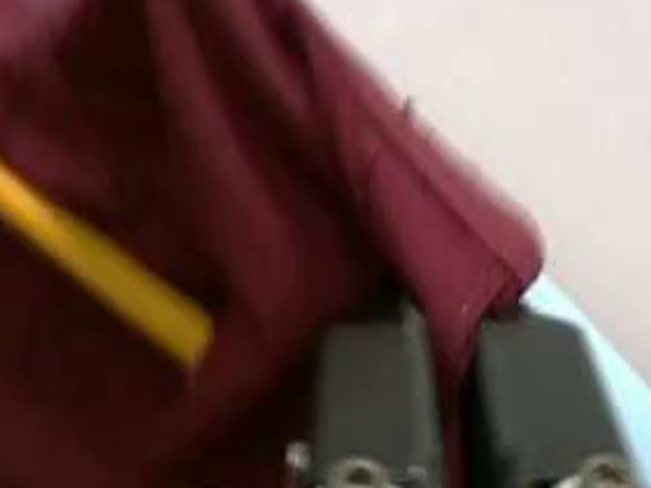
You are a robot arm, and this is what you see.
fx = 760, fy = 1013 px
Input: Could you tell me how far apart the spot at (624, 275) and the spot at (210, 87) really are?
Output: 24.2 in
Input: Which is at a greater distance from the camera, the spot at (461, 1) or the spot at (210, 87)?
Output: The spot at (461, 1)
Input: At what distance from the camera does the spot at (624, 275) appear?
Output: 26.6 in
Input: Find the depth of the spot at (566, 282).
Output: 27.3 in
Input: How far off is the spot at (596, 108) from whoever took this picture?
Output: 25.8 in
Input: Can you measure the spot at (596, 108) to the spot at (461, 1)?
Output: 5.4 in
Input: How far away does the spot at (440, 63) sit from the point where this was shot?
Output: 27.3 in
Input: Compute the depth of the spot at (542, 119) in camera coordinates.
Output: 26.5 in
